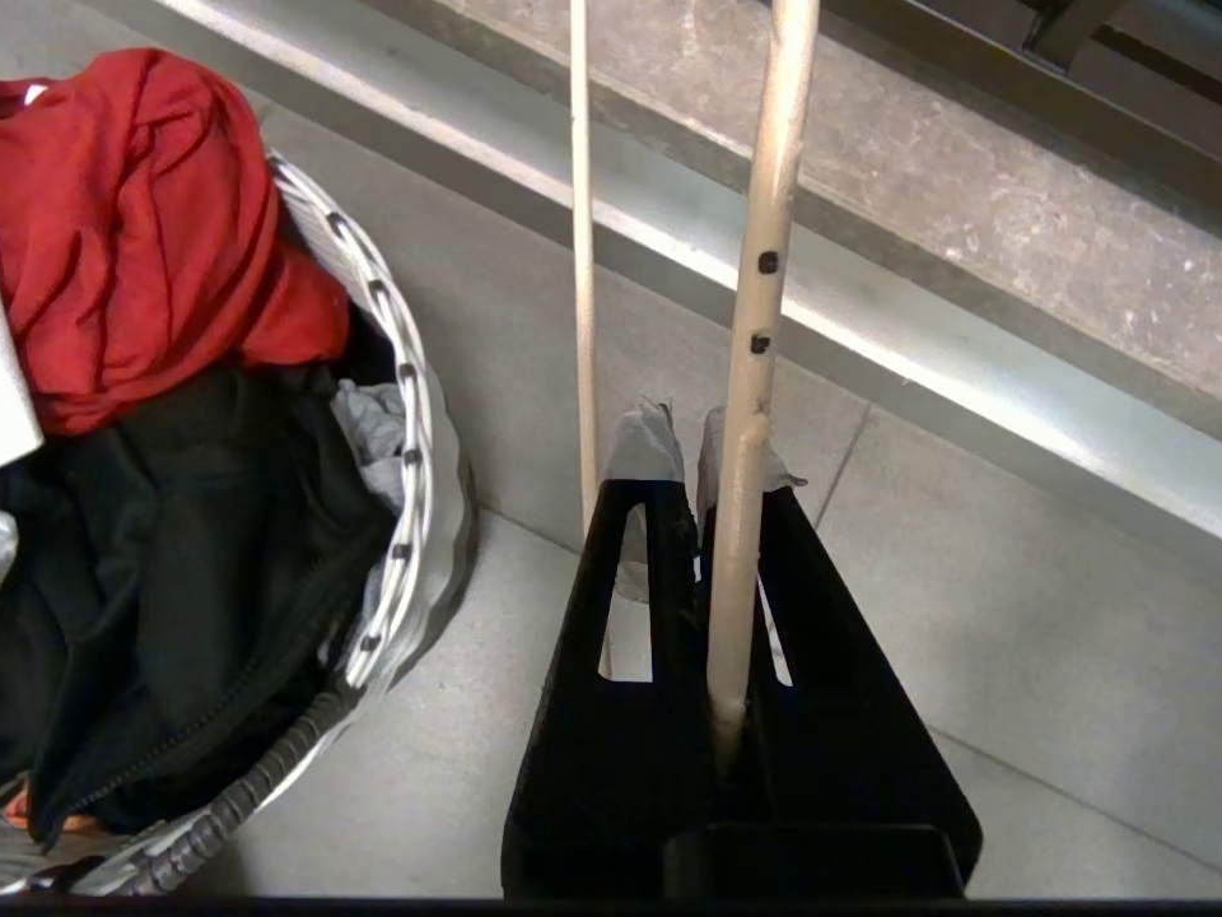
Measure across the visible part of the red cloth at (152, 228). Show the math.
Real span ≈ 13.2 cm
Edge pixels: (101, 56), (196, 373)
Span in pixels = √((196 − 101)² + (373 − 56)²) = 331 px
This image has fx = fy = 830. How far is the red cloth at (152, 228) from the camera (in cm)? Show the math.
Depth = focal length × real span / span in pixels = 830 × 13.2 / 331 = 33.1 cm
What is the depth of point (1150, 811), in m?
0.695
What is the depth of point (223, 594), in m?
0.343
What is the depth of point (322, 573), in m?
0.354
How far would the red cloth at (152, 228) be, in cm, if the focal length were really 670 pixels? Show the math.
Depth = focal length × real span / span in pixels = 670 × 13.2 / 331 = 26.7 cm
